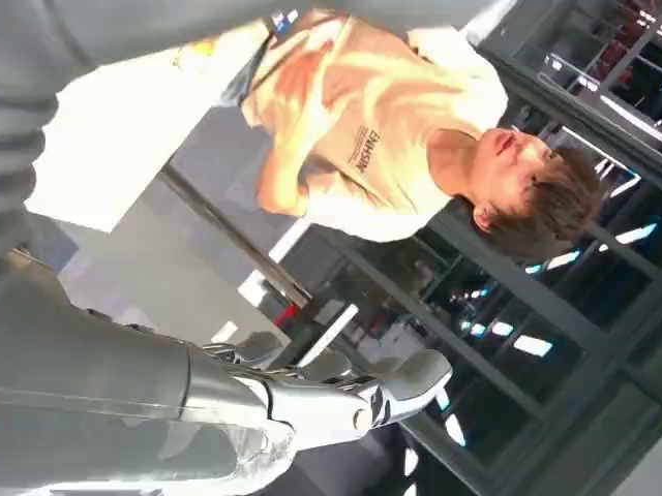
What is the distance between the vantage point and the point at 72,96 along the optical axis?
466 millimetres

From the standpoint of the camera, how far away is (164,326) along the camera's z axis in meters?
1.041

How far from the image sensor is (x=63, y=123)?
1.563 feet

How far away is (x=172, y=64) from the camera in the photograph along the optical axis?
53.3 centimetres

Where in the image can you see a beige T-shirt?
[374,124]

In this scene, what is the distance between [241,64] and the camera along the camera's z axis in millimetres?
621

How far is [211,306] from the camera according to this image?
3.447 ft
